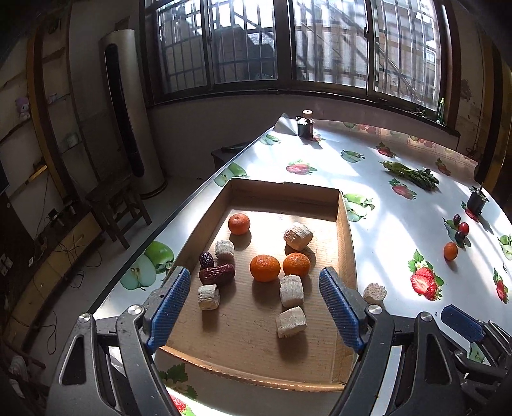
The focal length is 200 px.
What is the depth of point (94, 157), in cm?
125.2
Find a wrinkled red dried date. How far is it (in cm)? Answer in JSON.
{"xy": [221, 275], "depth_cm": 21.9}
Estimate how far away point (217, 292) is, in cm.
20.9
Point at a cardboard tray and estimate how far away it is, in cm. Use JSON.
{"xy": [233, 341], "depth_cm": 17.6}
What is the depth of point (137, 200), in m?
1.366
